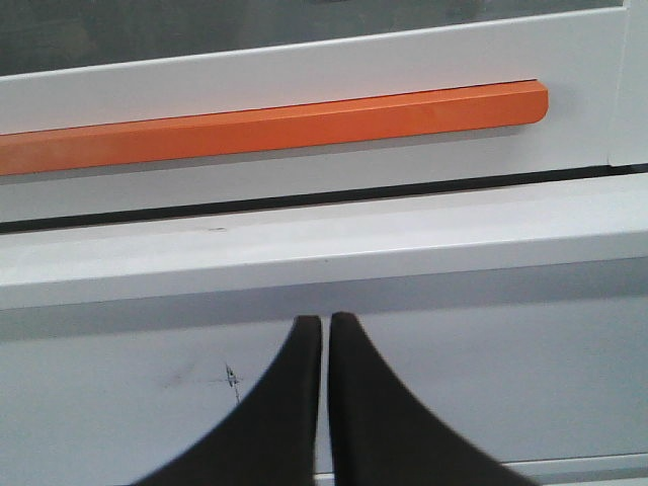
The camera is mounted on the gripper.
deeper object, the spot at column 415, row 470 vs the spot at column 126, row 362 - The spot at column 126, row 362
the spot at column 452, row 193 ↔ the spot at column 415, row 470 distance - 29.3 centimeters
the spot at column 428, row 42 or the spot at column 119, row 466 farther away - The spot at column 119, row 466
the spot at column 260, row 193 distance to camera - 34.7 centimeters
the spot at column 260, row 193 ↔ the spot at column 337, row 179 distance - 5.4 centimeters
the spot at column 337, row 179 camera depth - 34.1 centimeters
